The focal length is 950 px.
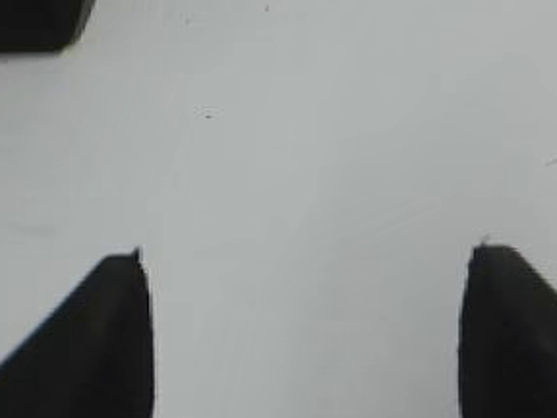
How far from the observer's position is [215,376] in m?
0.33

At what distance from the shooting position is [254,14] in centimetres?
41.4

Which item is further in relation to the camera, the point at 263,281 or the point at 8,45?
the point at 8,45

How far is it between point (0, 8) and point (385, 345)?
207mm

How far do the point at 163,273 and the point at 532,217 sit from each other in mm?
140

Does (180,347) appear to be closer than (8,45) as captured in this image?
Yes

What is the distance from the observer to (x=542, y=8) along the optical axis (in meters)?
0.41

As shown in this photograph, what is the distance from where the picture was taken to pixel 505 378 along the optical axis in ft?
0.33

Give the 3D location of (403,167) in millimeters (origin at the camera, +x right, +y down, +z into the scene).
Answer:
(49, -16, 371)

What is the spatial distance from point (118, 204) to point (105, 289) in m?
0.27

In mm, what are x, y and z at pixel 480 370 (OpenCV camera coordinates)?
(24, 19, 111)

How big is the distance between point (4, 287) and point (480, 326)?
275 mm

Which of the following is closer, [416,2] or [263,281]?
[263,281]

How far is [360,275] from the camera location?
34.9cm

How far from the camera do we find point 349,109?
1.265 ft

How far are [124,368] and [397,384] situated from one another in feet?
0.78

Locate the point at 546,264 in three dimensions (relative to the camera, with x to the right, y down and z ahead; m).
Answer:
(0.098, 0.020, 0.347)

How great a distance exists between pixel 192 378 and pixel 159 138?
0.10 meters

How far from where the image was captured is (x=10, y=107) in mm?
396

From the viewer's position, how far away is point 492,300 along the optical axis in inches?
4.13

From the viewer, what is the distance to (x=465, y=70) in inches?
15.43
